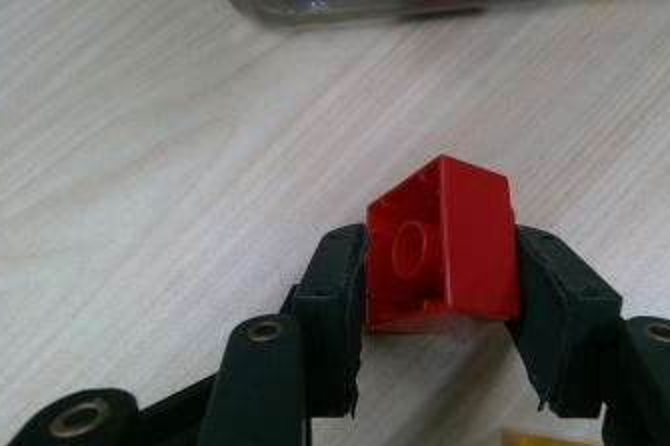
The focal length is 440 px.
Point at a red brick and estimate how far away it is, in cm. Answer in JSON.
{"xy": [443, 245], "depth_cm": 7.9}
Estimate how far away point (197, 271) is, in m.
0.12
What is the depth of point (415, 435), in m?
0.10
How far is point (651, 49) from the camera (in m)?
0.14
